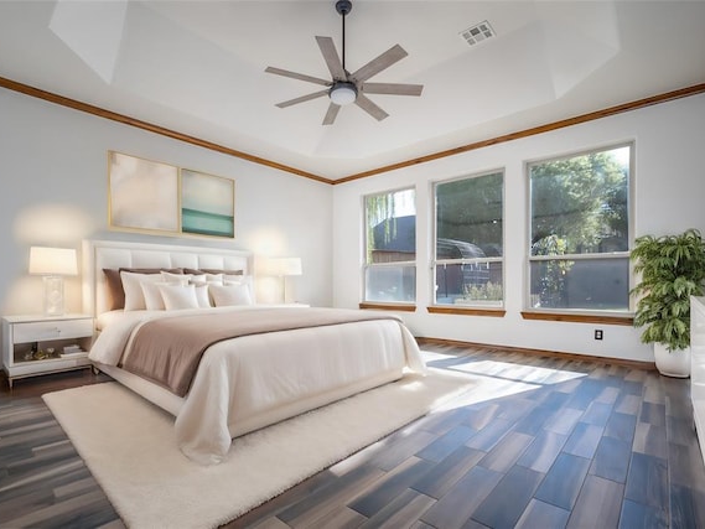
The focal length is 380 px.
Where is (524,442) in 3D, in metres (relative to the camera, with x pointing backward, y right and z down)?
(-2.13, 0.95, 0.99)

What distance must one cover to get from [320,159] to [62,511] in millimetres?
4821

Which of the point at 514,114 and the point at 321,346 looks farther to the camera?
the point at 514,114

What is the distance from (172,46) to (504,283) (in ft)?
14.5

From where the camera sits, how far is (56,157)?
3.64 m

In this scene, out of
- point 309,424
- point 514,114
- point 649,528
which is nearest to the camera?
point 649,528

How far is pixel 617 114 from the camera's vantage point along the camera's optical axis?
4088mm

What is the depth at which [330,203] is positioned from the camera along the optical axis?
6.70m

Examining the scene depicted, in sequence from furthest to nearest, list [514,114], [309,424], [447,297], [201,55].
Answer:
[447,297]
[514,114]
[201,55]
[309,424]

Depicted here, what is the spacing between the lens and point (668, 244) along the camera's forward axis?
139 inches

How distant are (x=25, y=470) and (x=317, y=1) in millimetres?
3513

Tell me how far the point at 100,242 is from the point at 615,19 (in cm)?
489

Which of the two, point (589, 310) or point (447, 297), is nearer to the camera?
point (589, 310)

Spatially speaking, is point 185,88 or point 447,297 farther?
point 447,297

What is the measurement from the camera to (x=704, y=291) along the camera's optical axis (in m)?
3.49

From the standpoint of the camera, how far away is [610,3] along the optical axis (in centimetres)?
280

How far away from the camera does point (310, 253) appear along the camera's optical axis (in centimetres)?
628

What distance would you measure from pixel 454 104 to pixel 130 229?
391 cm

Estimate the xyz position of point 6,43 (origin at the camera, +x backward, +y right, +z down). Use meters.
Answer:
(-2.84, -2.72, -1.73)

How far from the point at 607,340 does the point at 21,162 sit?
6.13 meters

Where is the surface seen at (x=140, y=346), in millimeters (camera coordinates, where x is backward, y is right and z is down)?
(-2687, -1551, 598)

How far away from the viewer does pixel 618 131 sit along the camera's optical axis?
4087 mm

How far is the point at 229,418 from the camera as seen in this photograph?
6.75ft
